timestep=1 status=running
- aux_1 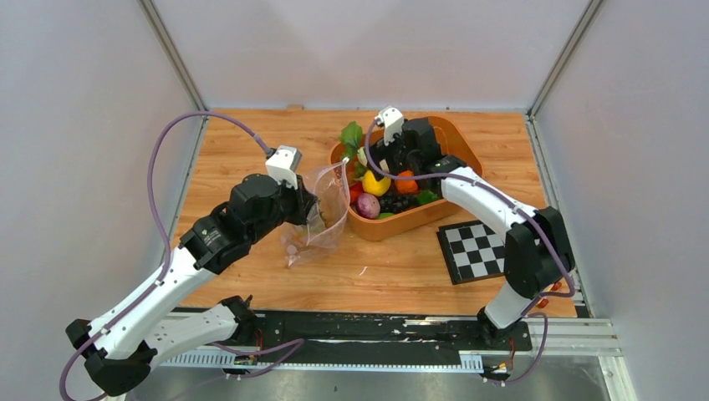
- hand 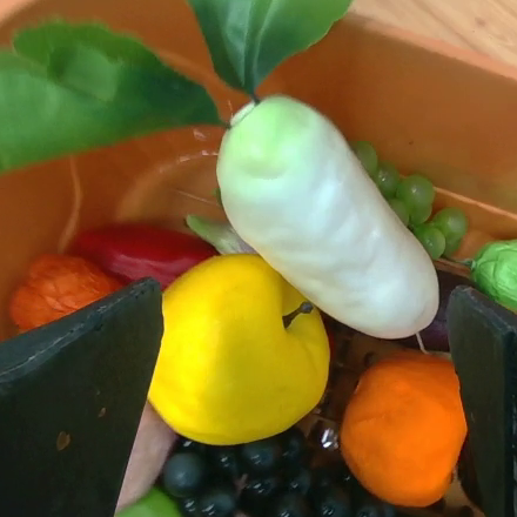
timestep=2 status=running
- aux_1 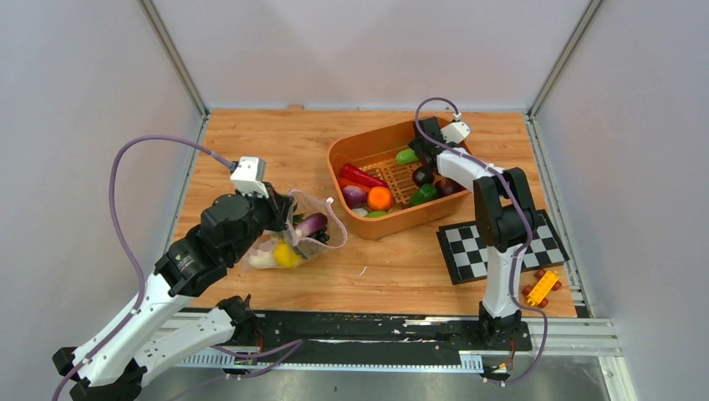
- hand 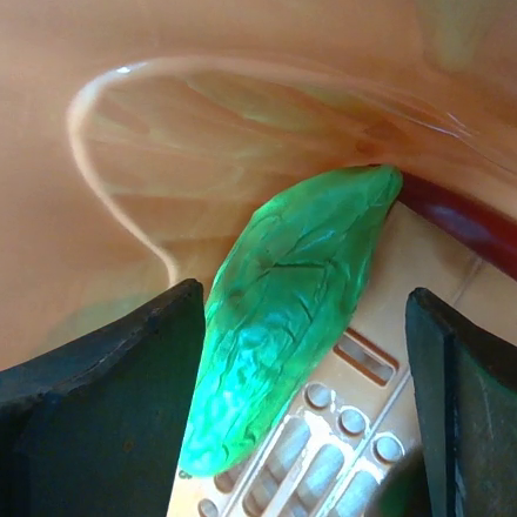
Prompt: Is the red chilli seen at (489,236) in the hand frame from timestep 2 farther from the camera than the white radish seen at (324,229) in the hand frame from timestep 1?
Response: nope

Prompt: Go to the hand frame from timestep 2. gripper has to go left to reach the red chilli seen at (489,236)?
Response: nope

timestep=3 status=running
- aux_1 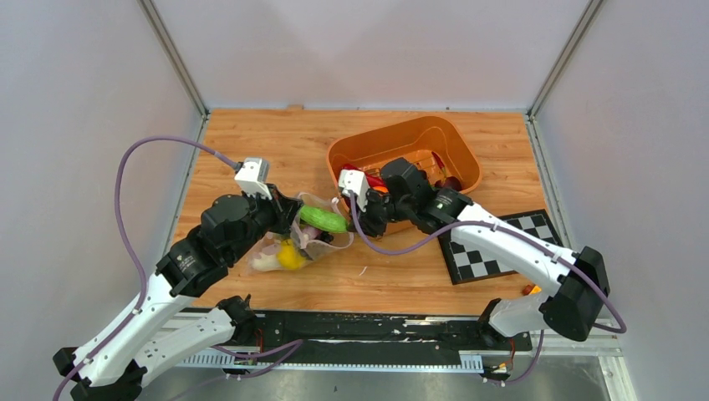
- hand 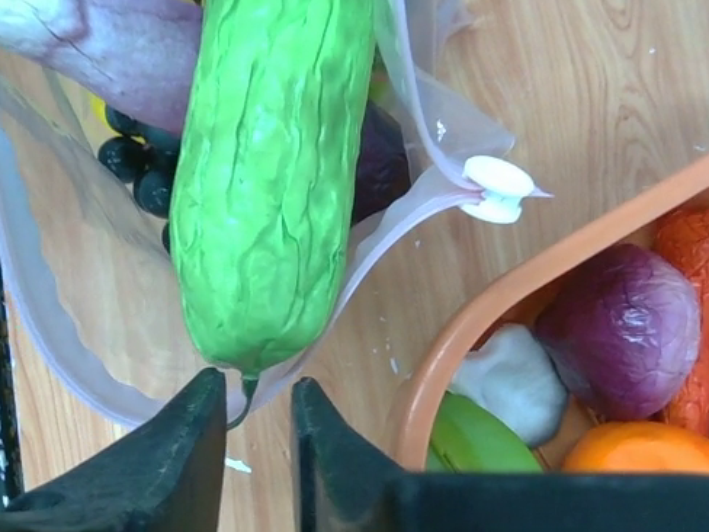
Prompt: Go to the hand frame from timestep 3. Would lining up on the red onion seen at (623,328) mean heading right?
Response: yep

